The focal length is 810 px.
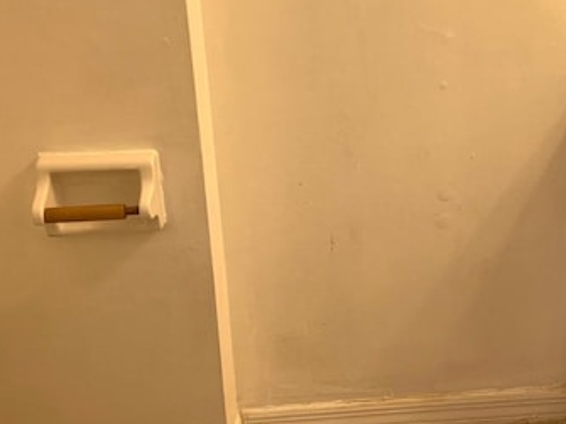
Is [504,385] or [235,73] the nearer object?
[235,73]

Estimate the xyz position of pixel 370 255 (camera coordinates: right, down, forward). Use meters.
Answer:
(0.17, 0.09, 1.60)

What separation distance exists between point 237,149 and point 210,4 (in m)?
0.27

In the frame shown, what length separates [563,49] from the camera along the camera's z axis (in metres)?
1.40

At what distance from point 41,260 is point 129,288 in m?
0.15

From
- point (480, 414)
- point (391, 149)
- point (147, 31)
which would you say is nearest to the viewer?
point (147, 31)

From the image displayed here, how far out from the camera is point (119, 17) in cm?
122

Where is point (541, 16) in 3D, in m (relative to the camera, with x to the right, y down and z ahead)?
(0.45, -0.35, 1.38)

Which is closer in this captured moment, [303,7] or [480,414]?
[303,7]

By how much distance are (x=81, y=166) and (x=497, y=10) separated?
74 centimetres

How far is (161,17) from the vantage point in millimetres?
1217

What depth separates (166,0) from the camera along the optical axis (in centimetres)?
120

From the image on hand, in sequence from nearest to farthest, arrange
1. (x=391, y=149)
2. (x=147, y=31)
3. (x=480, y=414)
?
1. (x=147, y=31)
2. (x=391, y=149)
3. (x=480, y=414)

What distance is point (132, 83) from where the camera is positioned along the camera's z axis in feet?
4.14

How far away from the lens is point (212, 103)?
4.78ft

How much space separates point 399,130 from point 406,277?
32cm

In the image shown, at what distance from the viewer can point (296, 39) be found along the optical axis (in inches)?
55.3

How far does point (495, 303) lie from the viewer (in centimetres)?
165

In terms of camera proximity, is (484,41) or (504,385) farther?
(504,385)

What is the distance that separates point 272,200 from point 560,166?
1.81 ft

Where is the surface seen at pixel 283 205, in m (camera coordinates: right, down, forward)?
(0.00, -0.01, 1.55)

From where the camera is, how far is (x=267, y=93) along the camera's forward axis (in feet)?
4.76

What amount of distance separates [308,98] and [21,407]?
2.50ft
